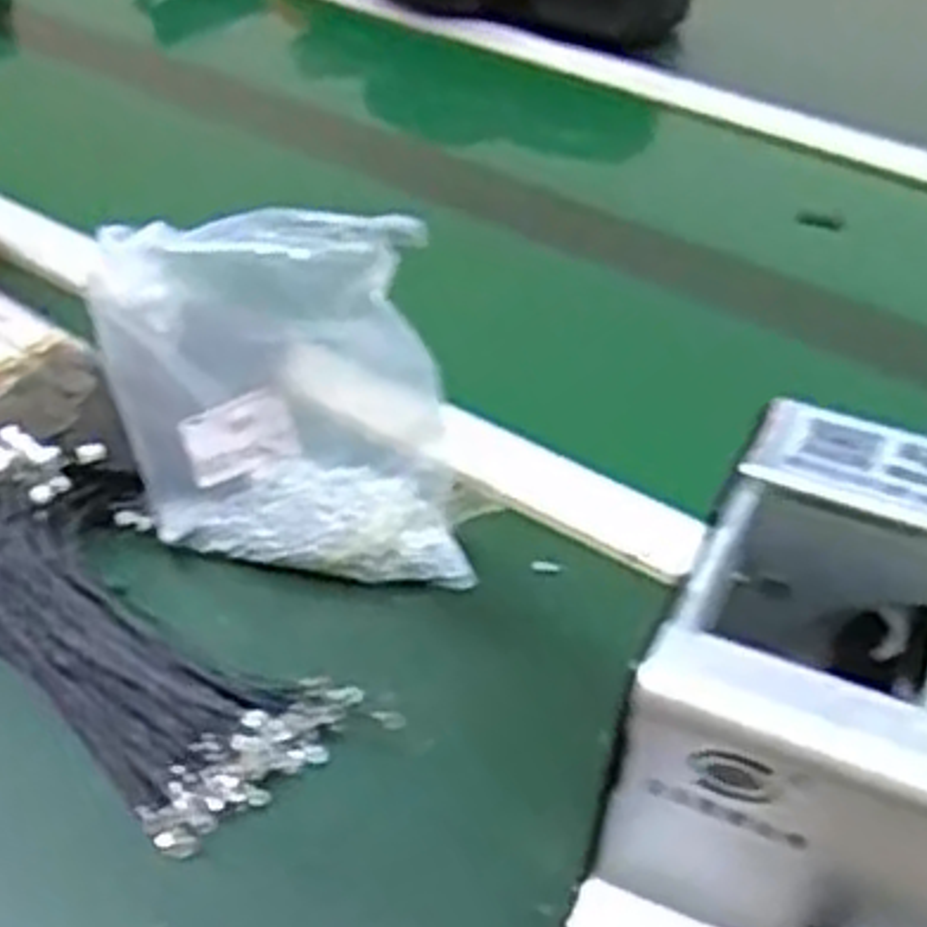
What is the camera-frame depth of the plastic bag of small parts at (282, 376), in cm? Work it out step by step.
Edge pixels: (108, 388), (443, 388)
True size across the view ≈ 12.2 cm
Size in the image = 443 − 108 = 335 px
Focal length ≈ 1440 px
Distance = focal length × true size / size in the image = 1440 × 12.2 / 335 = 52.4 cm
